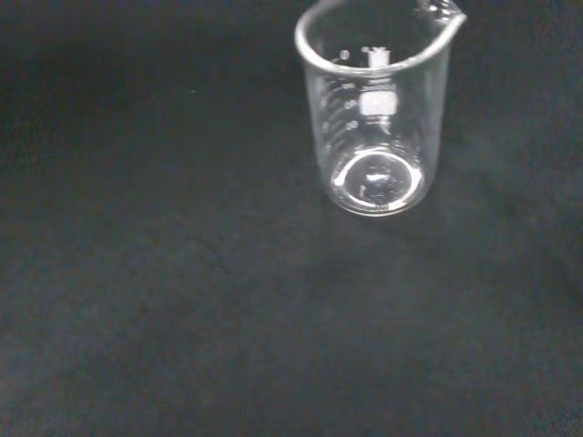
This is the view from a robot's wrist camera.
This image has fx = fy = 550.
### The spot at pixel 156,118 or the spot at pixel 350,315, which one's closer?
spot at pixel 350,315

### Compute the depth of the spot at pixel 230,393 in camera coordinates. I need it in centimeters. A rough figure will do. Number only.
19

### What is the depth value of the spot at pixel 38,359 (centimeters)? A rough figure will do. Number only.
21

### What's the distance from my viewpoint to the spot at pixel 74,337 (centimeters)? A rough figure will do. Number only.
22

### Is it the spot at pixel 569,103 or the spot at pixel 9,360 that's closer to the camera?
spot at pixel 9,360

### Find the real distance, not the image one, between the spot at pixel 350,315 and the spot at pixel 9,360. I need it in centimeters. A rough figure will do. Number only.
13

